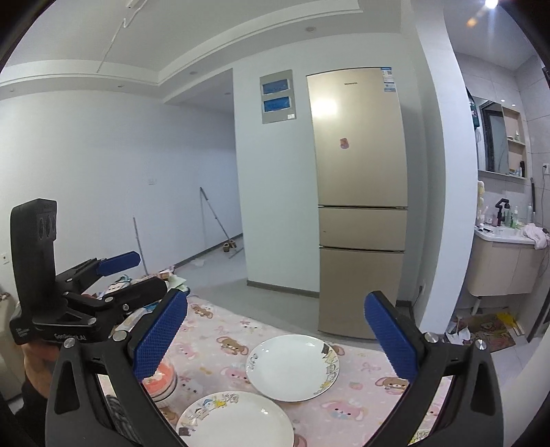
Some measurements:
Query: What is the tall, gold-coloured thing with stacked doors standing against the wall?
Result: It is a refrigerator.
Query: how far away is the surface at column 418, row 320 from the camera in this shot
In m, please. Reply in plain English.
Result: The depth is 1.20 meters.
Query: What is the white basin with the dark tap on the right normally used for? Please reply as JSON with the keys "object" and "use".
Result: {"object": "washbasin", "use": "washing hands and face"}
Query: Say the depth of the surface at column 195, row 163. In m, please. Reply in plain English.
Result: 3.00 meters.
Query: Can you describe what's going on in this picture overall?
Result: A gripper with black and blue fingers is held over a table covered with a pink cartoon-patterned cloth, with white patterned dishes on it. Behind the table is a room with pale walls and a tall fridge. On the right, a washbasin with a mirrored cabinet above it can be seen.
Query: Next: depth of the surface at column 360, row 228 minus depth of the pink cartoon tablecloth located at column 220, row 347. In m, please. Reply in plain English.
Result: Something like 0.64 meters.
